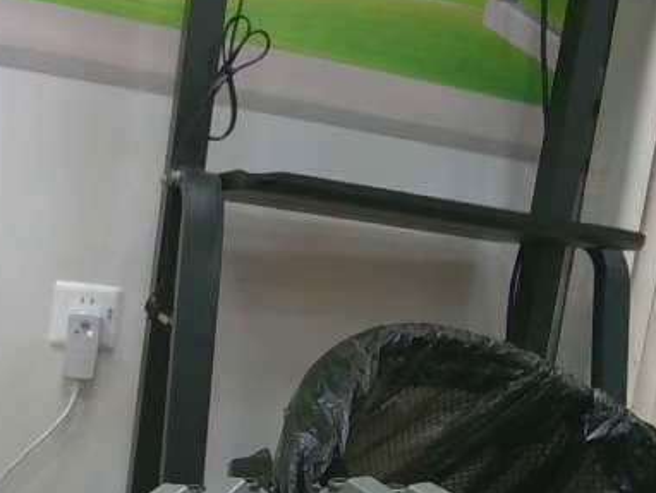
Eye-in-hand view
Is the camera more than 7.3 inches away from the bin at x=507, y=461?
Yes.
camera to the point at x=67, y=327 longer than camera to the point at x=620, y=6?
No.
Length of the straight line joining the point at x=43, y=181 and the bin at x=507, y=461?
28.6 inches.
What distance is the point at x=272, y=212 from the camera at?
37.2 inches.
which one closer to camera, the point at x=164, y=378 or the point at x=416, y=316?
The point at x=164, y=378.
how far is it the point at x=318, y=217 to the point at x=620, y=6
21.2 inches.
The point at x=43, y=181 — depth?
32.9 inches.
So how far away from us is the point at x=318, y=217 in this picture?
38.2 inches.
